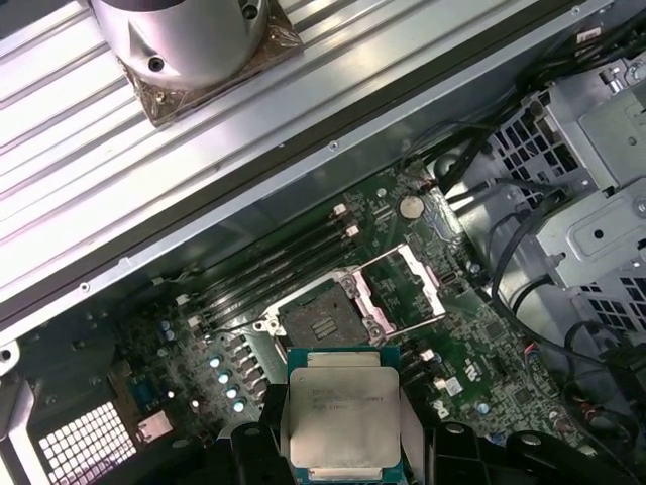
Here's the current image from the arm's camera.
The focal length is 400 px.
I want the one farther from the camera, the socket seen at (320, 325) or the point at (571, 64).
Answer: the socket seen at (320, 325)
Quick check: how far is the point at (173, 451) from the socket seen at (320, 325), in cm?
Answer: roughly 23.4 cm
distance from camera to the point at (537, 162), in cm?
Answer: roughly 30.4 cm
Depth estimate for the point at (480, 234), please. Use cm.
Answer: roughly 35.0 cm
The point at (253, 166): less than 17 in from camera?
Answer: yes
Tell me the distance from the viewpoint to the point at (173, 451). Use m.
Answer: roughly 0.101 m
